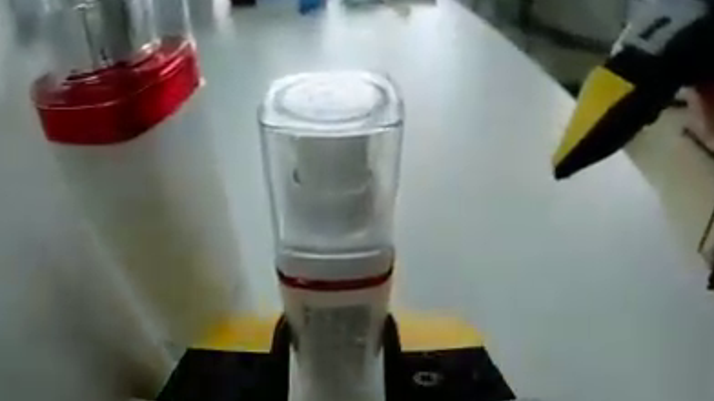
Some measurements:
**For the white bottle at pixel (330, 124), is its width over 3.6 centimeters? Format: JSON**
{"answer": false}

